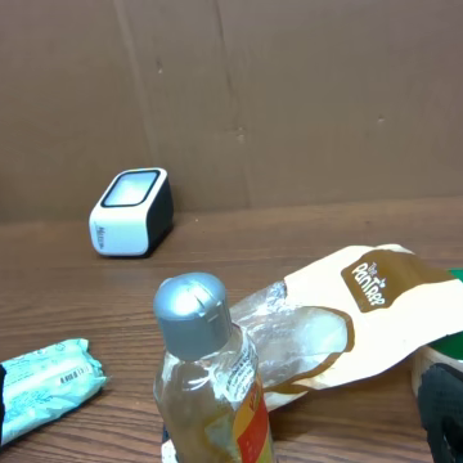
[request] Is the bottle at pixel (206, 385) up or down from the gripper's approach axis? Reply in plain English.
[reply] In the gripper's frame, the vertical direction toward the bottle at pixel (206, 385) is down.
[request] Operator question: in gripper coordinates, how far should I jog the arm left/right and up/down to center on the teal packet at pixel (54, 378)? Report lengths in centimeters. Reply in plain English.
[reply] To center the teal packet at pixel (54, 378) on the tool axis, the gripper moves 14.0 cm left and 18.5 cm down.
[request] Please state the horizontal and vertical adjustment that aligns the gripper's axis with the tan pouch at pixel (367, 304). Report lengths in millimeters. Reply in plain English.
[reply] The sideways and vertical offset from the gripper's axis to the tan pouch at pixel (367, 304) is 100 mm right and 95 mm down.
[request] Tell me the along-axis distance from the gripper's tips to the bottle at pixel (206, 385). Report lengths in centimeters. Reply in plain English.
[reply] Measured along the approach axis, the fingertips are short of the bottle at pixel (206, 385) by 6.1 cm.
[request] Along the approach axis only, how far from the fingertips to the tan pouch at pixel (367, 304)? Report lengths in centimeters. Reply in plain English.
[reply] Depth-wise, along the approach, the tan pouch at pixel (367, 304) lies in front of the fingers by 17.0 cm.
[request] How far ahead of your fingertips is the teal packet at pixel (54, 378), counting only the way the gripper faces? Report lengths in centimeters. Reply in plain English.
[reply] Along the tool axis, the teal packet at pixel (54, 378) sits beyond the tool tip by 19.0 cm.
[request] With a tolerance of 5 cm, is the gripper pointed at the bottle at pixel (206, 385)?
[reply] no
